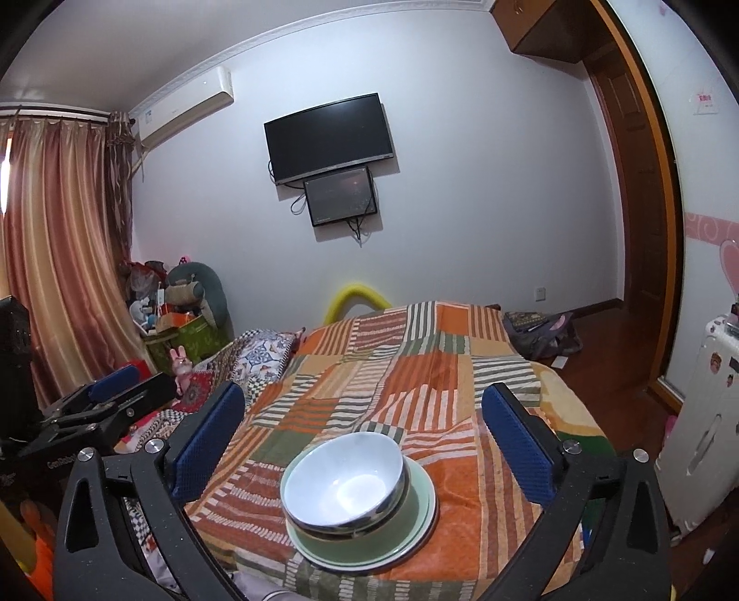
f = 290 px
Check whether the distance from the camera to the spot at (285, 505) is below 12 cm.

No

